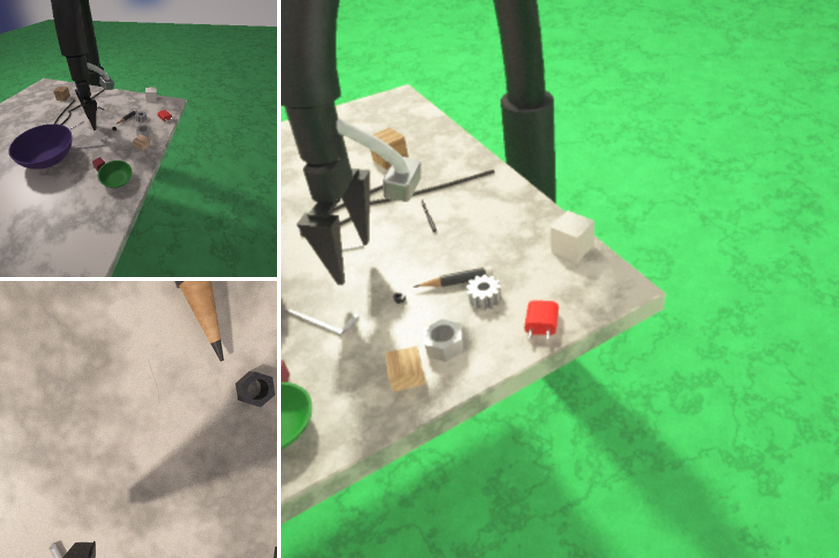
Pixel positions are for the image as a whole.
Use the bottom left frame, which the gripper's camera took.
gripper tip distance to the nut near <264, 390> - 7 centimetres.
